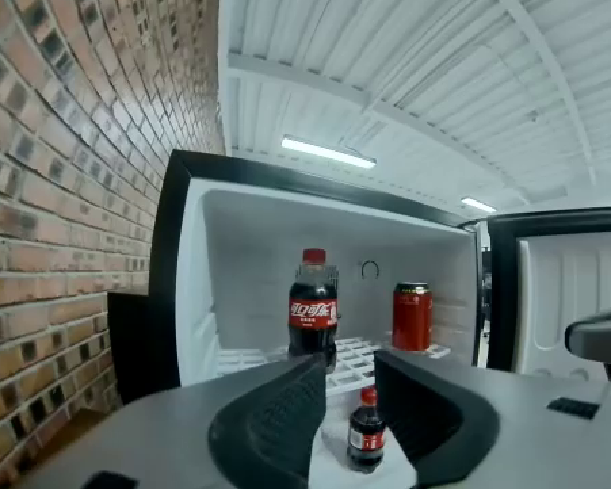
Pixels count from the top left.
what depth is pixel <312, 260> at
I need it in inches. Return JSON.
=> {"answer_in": 9.5}
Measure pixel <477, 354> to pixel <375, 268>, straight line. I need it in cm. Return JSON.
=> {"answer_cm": 26.0}
